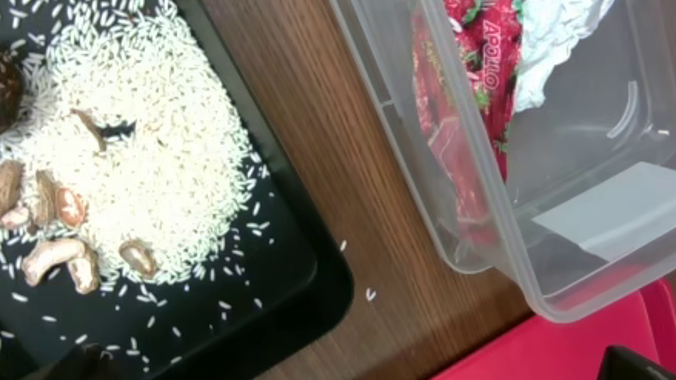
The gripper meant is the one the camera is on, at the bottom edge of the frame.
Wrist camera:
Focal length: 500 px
> L/R offset to the black tray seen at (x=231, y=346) from the tips? Report lengths in m. Leave out the unit. Positive means right.
-0.070
> how far till the fingertips are even with the black tray
Report lengths in m. Leave out the unit.
0.139
